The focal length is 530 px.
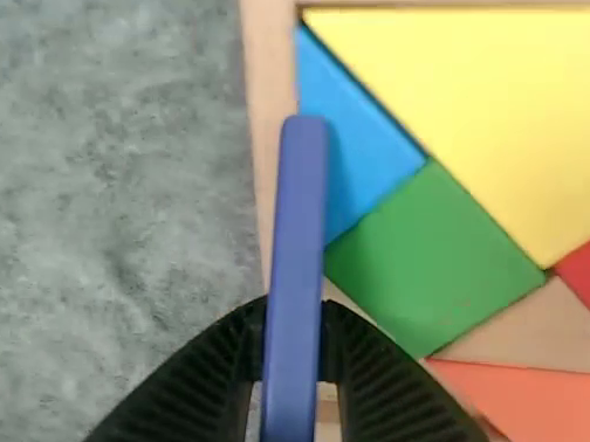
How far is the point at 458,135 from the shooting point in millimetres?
102

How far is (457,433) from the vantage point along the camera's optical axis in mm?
84

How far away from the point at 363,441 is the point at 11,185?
0.107m

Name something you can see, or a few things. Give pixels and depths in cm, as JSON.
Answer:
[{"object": "tray", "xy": [265, 92], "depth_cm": 10.6}, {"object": "yellow triangle", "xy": [532, 102], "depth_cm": 9.7}, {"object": "green square", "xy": [433, 255], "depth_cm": 11.4}]

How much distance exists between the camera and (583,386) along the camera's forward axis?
0.122 meters

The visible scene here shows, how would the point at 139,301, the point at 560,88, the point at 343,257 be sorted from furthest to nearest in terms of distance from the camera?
the point at 139,301
the point at 343,257
the point at 560,88

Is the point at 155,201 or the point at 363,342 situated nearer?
the point at 363,342

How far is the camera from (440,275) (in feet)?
0.379

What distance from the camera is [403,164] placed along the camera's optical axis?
0.349ft

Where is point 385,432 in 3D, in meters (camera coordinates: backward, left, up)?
(-0.086, -0.015, -0.035)

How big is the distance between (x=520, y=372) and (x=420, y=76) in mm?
75

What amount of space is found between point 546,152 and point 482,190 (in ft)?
0.045

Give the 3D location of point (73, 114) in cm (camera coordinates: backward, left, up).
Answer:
(-12.6, 5.1, 2.4)

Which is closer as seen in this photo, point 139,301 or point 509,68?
point 509,68

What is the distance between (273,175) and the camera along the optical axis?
11.3 centimetres

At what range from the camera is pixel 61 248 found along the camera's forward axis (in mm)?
144

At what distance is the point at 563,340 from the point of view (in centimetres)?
11.8

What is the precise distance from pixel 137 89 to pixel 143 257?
4.4cm
